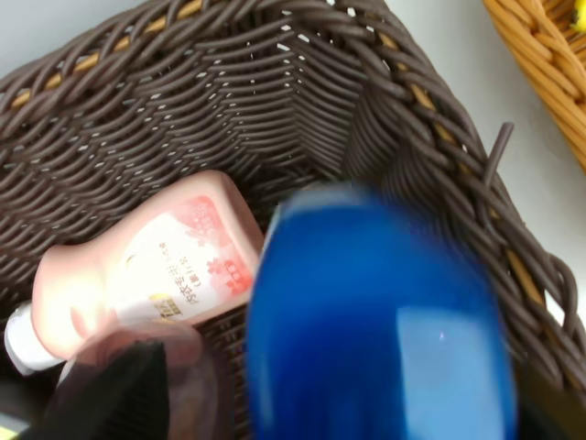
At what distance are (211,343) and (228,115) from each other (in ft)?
0.309

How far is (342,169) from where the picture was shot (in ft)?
0.733

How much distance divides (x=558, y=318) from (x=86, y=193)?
166 millimetres

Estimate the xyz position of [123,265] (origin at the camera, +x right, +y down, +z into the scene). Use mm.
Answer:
(-64, 18, 212)

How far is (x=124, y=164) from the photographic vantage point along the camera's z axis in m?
0.206

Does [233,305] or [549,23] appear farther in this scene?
[233,305]

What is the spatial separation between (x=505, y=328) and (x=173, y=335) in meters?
0.115

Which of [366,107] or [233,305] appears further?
[233,305]

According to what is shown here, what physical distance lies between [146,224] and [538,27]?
151 millimetres

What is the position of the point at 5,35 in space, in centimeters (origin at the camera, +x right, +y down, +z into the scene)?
(-12.3, -7.8, 24.2)

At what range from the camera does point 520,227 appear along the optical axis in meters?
0.146

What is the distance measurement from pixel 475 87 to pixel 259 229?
110 millimetres

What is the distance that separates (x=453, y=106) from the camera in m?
0.152

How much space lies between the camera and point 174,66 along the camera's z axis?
0.178 metres

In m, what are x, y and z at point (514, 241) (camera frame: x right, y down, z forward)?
(0.058, 0.006, 0.147)

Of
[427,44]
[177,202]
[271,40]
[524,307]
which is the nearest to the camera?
[524,307]

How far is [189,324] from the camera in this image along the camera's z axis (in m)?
0.216

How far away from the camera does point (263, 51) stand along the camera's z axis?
0.183m

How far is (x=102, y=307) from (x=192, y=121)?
0.079m

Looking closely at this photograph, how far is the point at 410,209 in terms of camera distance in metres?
0.183

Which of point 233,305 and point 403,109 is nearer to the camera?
point 403,109

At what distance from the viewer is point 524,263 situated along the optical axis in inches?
5.78

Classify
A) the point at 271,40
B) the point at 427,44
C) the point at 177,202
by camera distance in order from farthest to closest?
1. the point at 427,44
2. the point at 177,202
3. the point at 271,40
